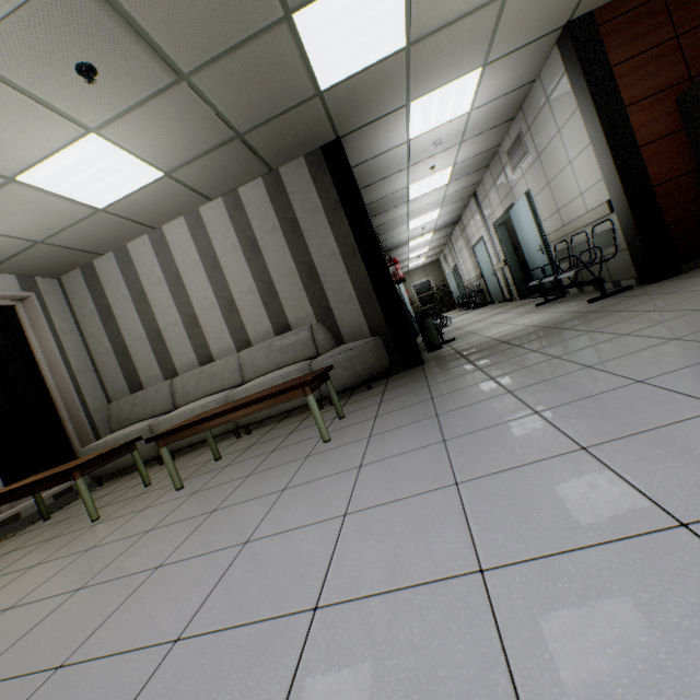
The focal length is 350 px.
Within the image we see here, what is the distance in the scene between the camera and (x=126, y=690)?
1008 millimetres

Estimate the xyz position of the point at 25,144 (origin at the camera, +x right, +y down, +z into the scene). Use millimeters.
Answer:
(-2827, -1788, 3051)

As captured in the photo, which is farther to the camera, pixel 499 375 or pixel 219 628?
pixel 499 375

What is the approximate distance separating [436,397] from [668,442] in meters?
1.73

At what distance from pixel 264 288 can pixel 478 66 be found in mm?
3957

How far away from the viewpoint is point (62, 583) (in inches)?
77.7

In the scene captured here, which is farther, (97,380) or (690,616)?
(97,380)

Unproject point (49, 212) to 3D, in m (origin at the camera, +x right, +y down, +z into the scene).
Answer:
(-3.46, -1.58, 4.04)

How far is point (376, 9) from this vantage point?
120 inches

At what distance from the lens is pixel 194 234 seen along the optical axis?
5.24 m

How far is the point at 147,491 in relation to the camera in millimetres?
3500

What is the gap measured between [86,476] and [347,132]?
235 inches

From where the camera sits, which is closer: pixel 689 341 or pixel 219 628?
pixel 219 628

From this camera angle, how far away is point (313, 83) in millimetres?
3625

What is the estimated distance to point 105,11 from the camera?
7.55 ft

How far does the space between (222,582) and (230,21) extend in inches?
145

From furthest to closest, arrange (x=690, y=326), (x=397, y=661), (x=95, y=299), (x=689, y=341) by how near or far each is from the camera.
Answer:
(x=95, y=299)
(x=690, y=326)
(x=689, y=341)
(x=397, y=661)

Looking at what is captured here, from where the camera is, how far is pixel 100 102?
115 inches

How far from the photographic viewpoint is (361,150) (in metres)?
5.29

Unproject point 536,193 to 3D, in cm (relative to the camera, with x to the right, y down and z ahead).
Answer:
(344, -290, 646)

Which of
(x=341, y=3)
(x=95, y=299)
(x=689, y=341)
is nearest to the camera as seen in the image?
(x=689, y=341)

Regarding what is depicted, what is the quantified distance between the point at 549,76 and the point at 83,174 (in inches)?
237

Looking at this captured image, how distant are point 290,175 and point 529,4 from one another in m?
3.21
